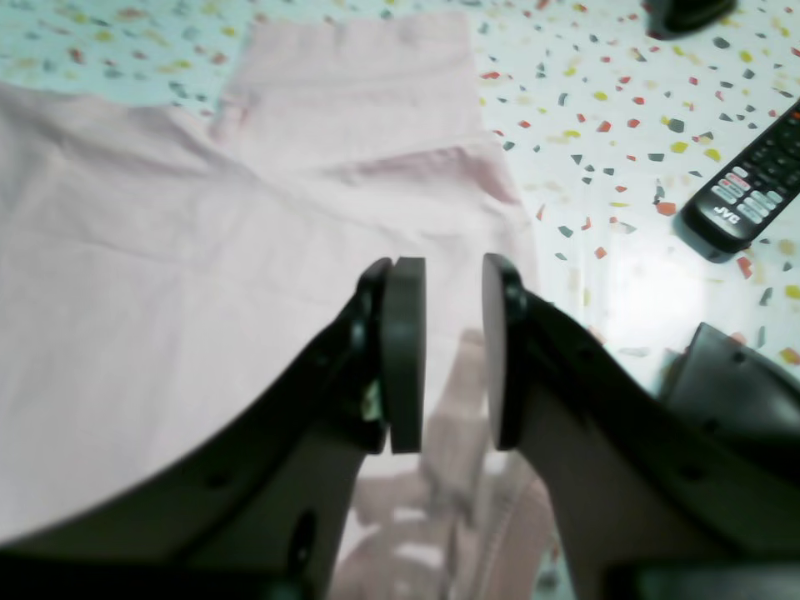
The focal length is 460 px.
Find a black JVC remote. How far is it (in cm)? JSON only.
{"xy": [764, 176], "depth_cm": 29.8}
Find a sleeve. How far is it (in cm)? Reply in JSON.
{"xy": [355, 83], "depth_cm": 34.3}
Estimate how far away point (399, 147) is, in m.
0.32
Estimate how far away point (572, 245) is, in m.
0.29
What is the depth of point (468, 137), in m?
0.33
